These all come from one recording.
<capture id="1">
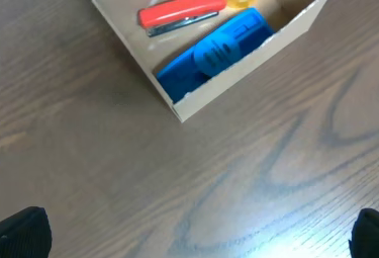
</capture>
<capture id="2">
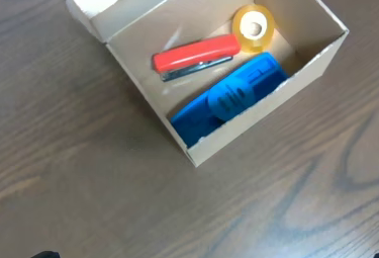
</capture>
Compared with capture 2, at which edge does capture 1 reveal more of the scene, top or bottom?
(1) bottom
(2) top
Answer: (1) bottom
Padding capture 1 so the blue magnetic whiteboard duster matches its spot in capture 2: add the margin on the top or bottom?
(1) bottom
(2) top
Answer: (2) top
